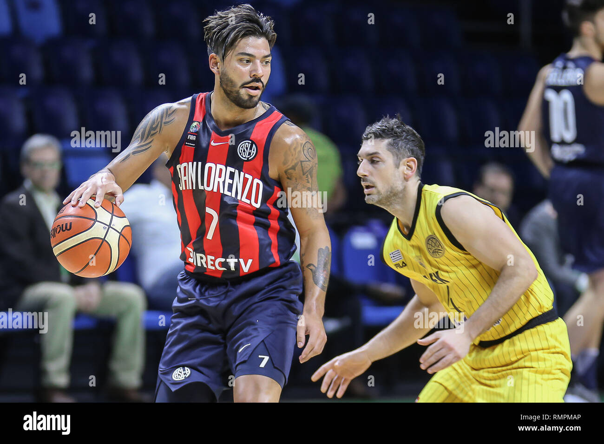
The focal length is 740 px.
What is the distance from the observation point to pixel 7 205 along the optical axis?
198 inches

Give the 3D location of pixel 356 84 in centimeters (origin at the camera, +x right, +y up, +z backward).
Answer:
(54, 136, -731)

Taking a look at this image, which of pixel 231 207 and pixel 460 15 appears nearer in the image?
pixel 231 207

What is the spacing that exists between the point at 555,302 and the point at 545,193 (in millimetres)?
1522

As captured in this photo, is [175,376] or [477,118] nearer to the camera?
[175,376]

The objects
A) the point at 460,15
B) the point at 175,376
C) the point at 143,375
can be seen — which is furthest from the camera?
the point at 460,15

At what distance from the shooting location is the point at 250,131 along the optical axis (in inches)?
114

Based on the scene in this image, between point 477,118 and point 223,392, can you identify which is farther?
point 477,118

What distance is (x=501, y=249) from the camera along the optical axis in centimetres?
279

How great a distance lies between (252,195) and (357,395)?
3.04 meters

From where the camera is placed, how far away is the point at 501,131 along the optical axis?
740 centimetres

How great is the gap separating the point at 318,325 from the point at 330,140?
4.05 meters

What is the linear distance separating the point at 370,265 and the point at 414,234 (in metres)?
2.87

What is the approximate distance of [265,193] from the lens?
2875 mm

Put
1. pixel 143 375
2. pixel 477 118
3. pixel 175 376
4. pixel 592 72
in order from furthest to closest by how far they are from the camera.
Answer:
pixel 477 118 → pixel 143 375 → pixel 592 72 → pixel 175 376

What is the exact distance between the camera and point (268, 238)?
288cm

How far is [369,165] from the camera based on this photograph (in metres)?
3.04

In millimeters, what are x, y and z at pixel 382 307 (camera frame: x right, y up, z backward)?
(636, -673, -5836)

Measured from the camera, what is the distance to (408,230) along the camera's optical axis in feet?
10.1

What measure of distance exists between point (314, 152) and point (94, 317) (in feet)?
9.56

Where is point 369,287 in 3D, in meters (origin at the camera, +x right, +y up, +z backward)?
(0.53, -0.51, -5.79)

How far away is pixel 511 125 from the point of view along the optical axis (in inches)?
294

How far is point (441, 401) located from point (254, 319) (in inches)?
35.4
